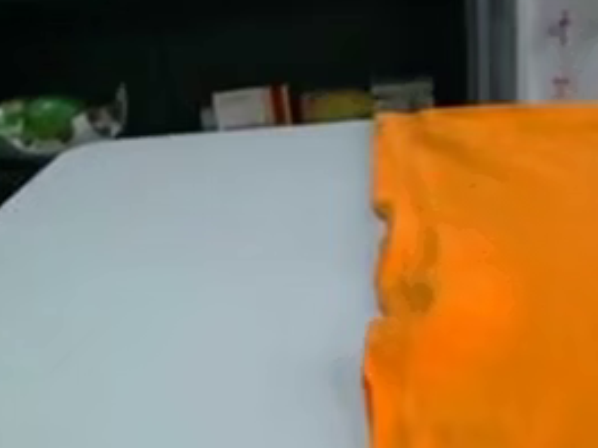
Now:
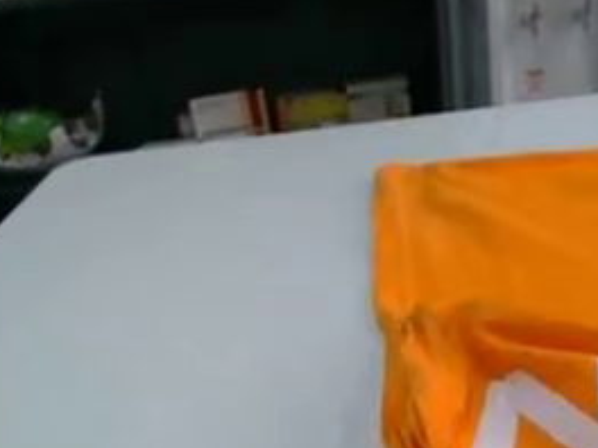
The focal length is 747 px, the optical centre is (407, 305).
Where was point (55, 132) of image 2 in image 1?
[78, 119]
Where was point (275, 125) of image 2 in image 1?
[297, 120]
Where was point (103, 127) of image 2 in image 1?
[125, 117]
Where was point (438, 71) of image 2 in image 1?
[465, 75]
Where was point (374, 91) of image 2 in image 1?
[399, 92]
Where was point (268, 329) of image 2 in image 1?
[263, 322]
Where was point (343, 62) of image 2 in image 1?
[368, 62]
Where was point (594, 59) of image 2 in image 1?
out of view
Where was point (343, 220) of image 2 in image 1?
[351, 215]
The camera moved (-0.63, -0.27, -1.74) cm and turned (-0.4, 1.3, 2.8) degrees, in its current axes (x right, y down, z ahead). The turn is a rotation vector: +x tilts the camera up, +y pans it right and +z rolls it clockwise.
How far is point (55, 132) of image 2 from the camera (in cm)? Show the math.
In image 1: (78, 119)
Lens distortion: small
Without the rotation = (78, 119) rotated by (0.4, -1.3, -2.8) degrees = (48, 128)
Disparity in x = 48 − 55 = -7 px, too small to triangulate
Depth ≈ 161.7 cm
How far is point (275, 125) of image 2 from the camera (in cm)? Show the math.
In image 1: (297, 120)
Lens distortion: small
Without the rotation = (297, 120) rotated by (0.4, -1.3, -2.8) degrees = (270, 120)
Disparity in x = 270 − 275 = -5 px, too small to triangulate
Depth ≈ 185.8 cm
